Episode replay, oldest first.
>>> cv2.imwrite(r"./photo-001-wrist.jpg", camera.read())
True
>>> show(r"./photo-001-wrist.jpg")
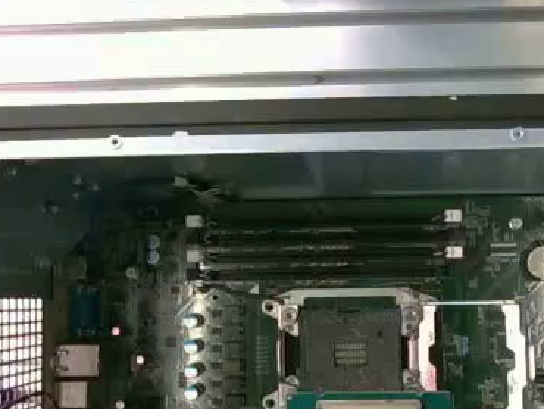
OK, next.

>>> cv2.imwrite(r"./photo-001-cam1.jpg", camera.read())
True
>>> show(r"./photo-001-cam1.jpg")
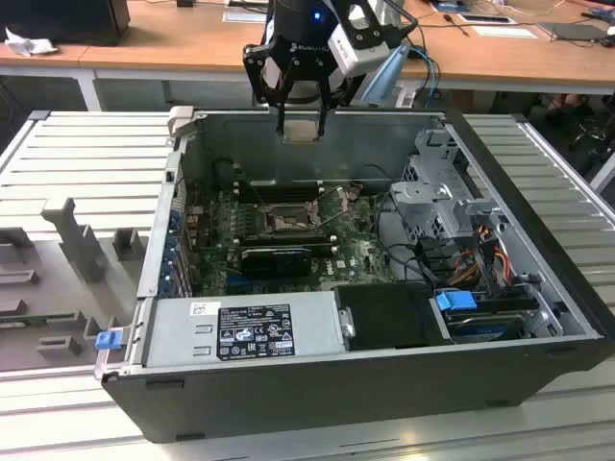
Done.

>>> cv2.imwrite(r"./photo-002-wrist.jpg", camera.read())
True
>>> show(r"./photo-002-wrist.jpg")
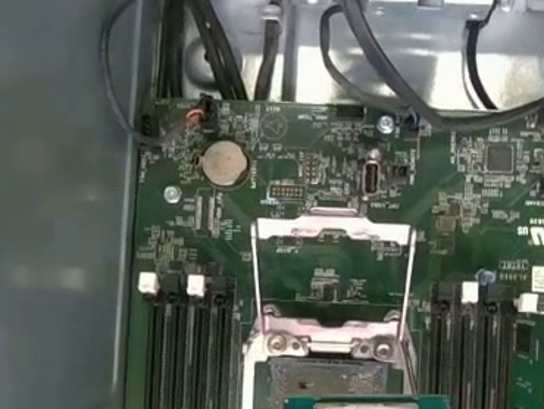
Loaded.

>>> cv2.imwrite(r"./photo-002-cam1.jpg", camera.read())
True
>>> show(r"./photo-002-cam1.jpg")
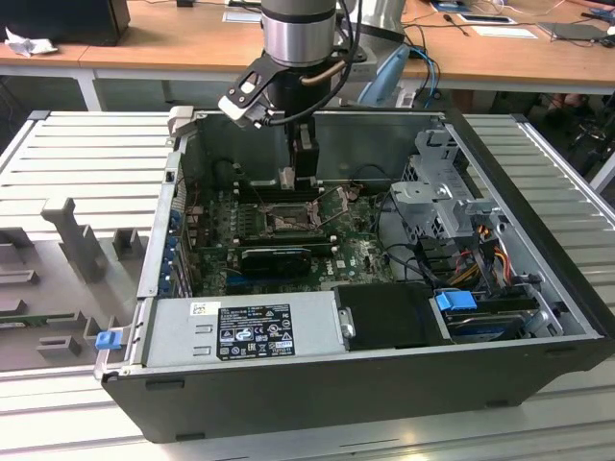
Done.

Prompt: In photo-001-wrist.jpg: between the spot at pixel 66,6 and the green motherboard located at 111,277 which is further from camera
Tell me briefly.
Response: That would be the spot at pixel 66,6.

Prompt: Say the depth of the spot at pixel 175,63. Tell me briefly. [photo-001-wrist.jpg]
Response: The camera is 399 mm from the spot at pixel 175,63.

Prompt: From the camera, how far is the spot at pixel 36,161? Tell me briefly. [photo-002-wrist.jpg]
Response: 191 mm or so.

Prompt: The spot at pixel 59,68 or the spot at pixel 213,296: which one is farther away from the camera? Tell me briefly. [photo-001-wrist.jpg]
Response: The spot at pixel 59,68 is deeper.

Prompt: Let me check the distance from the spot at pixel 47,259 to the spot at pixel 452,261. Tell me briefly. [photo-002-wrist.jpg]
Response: About 162 mm apart.

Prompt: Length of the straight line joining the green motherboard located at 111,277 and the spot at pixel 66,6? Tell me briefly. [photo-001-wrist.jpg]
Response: It comes to 187 mm.

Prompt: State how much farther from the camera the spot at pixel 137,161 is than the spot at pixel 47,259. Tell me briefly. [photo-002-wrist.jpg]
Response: Around 76 mm, I think.

